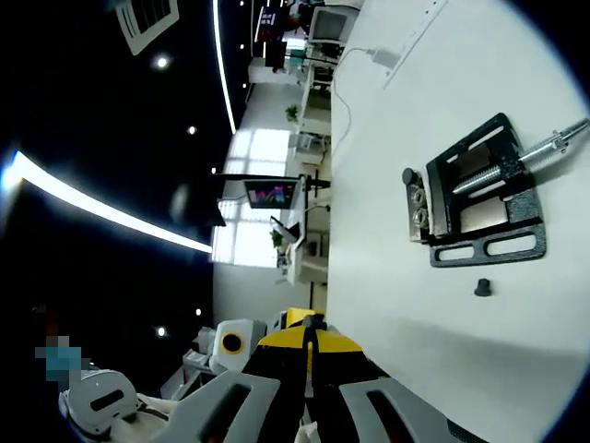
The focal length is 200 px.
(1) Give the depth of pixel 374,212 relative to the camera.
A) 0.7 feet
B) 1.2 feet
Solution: B
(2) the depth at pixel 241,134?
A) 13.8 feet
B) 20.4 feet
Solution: A
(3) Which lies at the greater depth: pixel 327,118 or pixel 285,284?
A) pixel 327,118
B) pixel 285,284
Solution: B
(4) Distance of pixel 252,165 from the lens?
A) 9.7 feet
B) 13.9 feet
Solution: B
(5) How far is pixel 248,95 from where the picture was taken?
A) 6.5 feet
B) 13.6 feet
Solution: B
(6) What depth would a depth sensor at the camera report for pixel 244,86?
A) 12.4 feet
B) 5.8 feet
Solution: A
